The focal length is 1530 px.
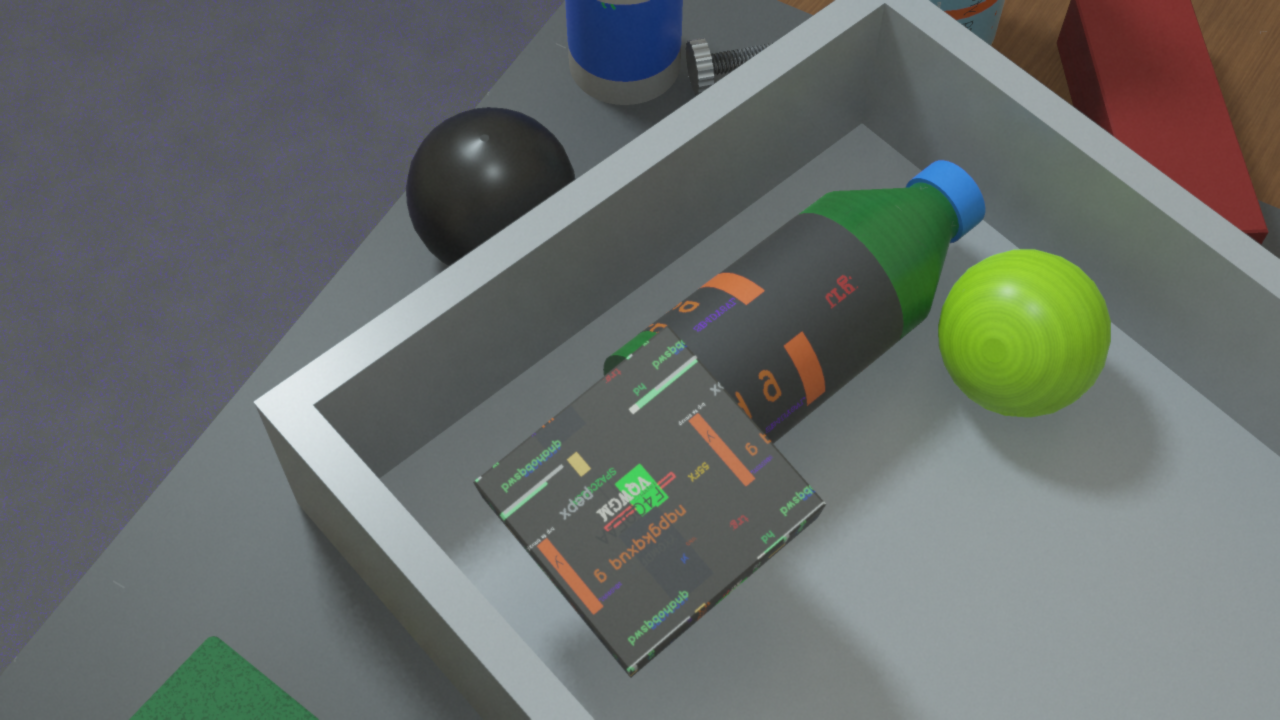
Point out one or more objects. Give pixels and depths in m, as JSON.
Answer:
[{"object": "box", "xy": [649, 499], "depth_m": 0.480}]

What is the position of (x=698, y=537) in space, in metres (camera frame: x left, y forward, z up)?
(-0.018, 0.477, -0.055)

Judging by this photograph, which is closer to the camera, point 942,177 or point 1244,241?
point 1244,241

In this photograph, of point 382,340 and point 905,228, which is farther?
point 905,228

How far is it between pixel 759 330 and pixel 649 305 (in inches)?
3.45

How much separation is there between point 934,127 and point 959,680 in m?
0.225

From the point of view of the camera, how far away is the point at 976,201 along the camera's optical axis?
58.7 cm

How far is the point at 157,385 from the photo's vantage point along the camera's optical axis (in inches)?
63.88

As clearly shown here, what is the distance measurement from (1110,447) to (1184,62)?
6.91 inches

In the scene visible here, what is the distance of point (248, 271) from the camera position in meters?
1.700

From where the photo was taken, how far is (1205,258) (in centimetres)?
54.3

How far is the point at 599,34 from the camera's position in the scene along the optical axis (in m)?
0.635

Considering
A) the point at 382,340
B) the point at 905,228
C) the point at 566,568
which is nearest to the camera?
the point at 566,568

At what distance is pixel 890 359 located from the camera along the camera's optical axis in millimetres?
597

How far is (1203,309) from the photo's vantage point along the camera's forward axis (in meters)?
0.559

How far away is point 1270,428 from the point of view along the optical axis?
56.9 cm

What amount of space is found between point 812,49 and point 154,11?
1514 mm

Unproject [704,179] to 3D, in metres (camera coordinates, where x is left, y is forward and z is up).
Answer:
(-0.025, 0.592, 0.070)
